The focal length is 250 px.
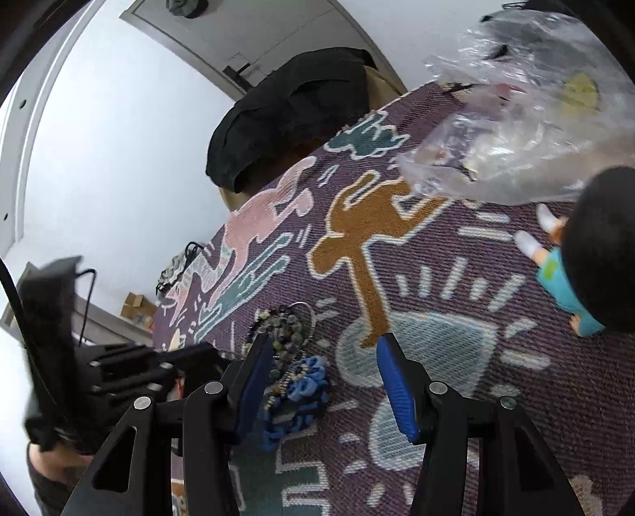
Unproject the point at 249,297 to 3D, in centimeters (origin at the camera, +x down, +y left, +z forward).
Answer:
(4.8, 8.5, 30.4)

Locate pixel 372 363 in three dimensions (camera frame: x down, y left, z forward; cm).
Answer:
(7.1, -3.7, 15.7)

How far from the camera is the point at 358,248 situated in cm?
22.5

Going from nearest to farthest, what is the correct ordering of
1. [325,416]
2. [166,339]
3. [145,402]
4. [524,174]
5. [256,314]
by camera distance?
1. [145,402]
2. [524,174]
3. [325,416]
4. [256,314]
5. [166,339]

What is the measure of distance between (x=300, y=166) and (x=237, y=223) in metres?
0.144

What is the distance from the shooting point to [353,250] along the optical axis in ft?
0.746

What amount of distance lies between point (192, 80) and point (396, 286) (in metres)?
1.634

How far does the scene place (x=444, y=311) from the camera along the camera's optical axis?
0.469ft

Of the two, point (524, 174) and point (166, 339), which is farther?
point (166, 339)

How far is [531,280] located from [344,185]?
229mm

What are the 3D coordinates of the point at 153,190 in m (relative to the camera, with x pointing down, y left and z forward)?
(-0.509, 1.182, 1.501)

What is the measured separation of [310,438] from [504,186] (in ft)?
0.690

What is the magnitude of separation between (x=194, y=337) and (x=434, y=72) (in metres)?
0.476

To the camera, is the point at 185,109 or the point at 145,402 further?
the point at 185,109

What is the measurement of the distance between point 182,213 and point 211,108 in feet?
2.675

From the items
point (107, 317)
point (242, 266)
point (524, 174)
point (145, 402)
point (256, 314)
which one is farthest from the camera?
point (107, 317)

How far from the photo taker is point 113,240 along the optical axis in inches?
65.19

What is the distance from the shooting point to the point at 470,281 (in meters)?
0.141

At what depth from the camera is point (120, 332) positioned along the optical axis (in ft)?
6.966

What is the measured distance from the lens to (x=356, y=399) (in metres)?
0.150

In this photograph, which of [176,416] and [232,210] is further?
[232,210]

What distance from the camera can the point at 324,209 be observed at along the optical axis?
29.3cm

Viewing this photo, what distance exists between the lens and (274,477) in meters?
0.146
